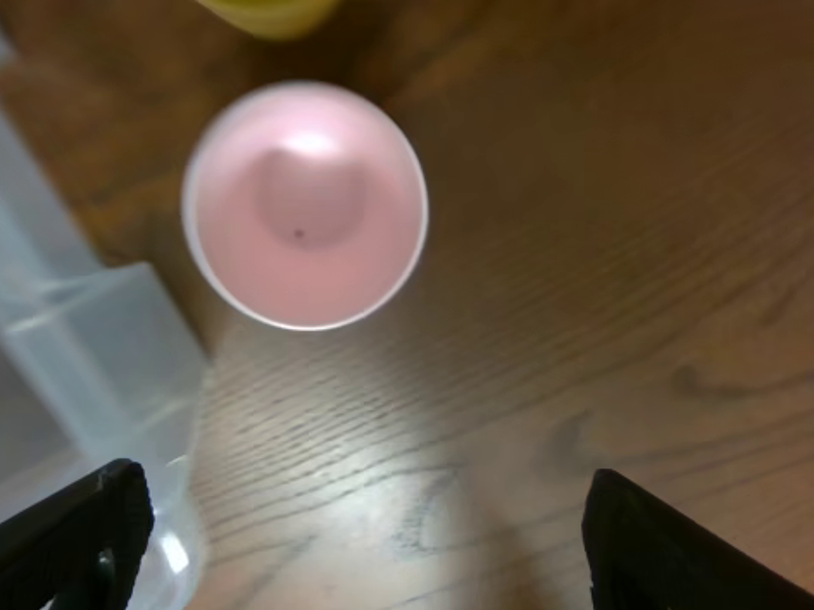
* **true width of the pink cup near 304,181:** 76 millimetres
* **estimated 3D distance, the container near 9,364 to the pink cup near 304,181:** 166 millimetres
